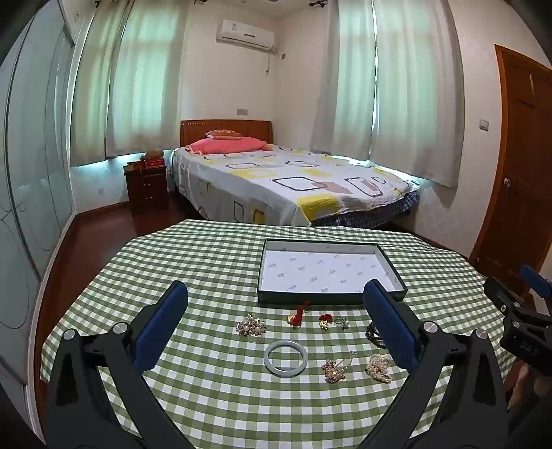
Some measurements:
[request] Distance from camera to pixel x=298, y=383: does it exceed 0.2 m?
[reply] Yes.
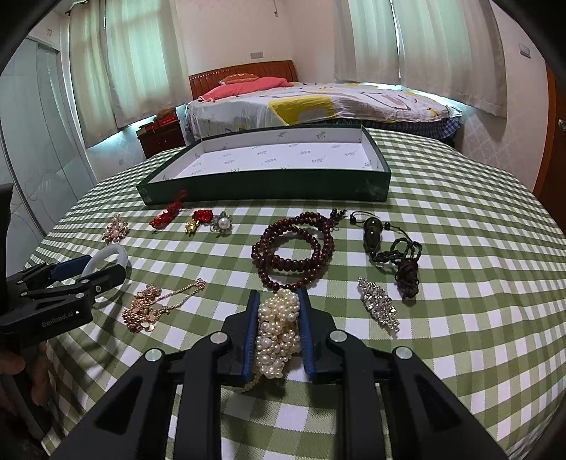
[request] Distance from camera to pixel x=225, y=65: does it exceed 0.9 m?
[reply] Yes.
